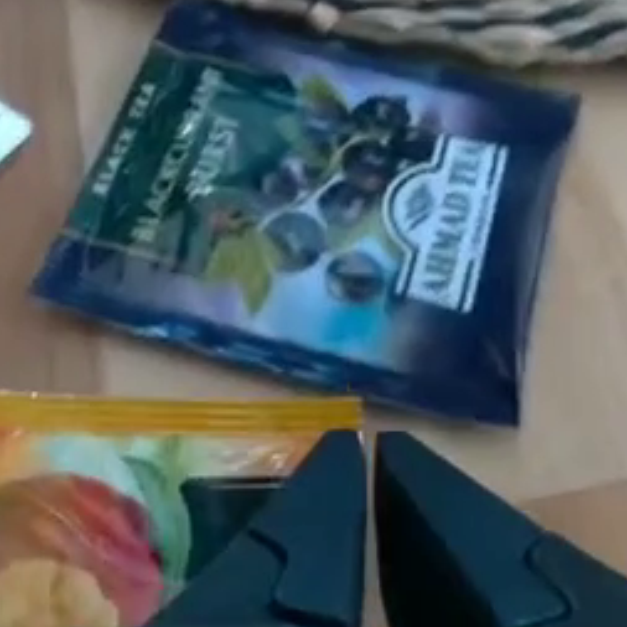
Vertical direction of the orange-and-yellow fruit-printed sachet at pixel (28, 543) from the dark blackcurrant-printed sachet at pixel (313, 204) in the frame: down
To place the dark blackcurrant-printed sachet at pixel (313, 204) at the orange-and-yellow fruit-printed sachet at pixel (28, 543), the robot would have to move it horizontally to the left in the image.
